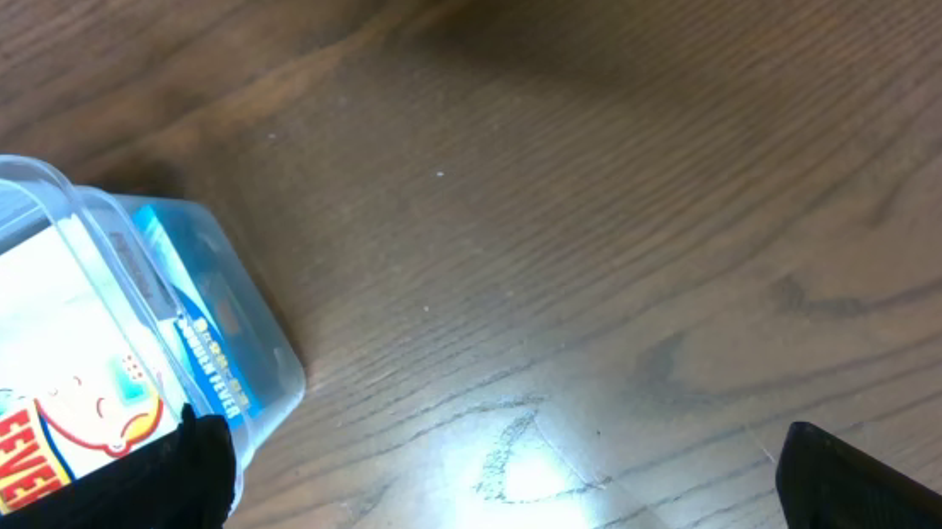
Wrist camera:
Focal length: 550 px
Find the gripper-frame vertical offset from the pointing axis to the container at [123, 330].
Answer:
down 1.3 inches
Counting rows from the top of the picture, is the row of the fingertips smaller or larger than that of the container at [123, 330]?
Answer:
larger
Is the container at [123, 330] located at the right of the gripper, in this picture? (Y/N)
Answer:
N
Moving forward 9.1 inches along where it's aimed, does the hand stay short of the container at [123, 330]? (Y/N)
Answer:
N
